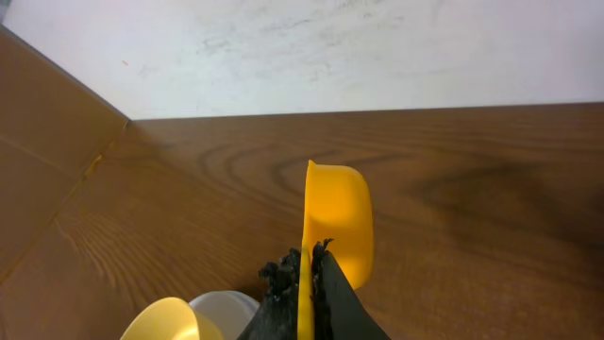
Q: How far does the point at [132, 77] lie from the point of view of this shot? (in cm) Just the number.
A: 64.7
Q: how far away is the point at [411, 322] from the camera in this shot
(in cm) Just the number.
A: 23.7
Q: How far is the point at [459, 314] from the point at [198, 175]? (in cm) Just the number.
A: 43.5
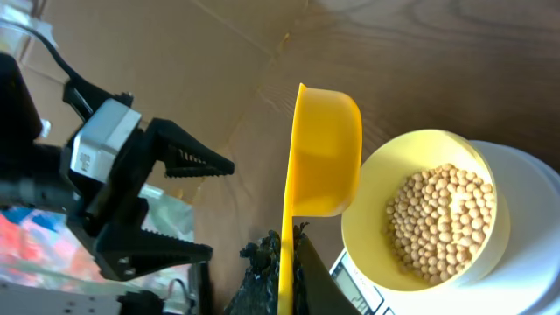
Q: How far does the point at [208, 293] lie from the point of view of this shot? (in cm) Just the number.
A: 57.8
Q: how far away is the point at [378, 122] from the camera in this shot
(in cm) Just the number.
A: 38.7
Q: How far is the point at [297, 219] from the point at [208, 293]? (in cm) Just the number.
A: 28.4
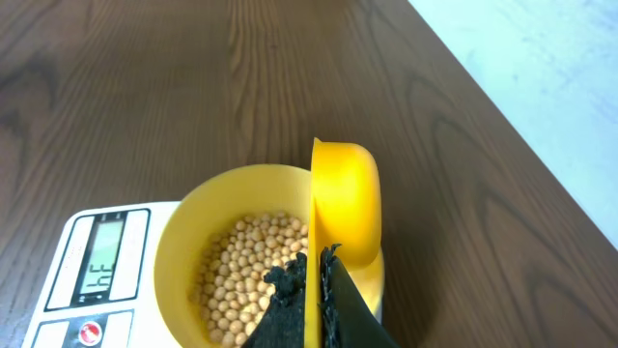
Q: How far does the point at [90, 202] lie from the point of view of this shot? (in cm) Just the number.
A: 25.7
Q: how far away is the point at [217, 213] from the camera in this shot
(in cm) Just the number.
A: 20.2
Q: How far is the point at [217, 213] from the point at [363, 22]? (in cm) Just the number.
A: 44.9
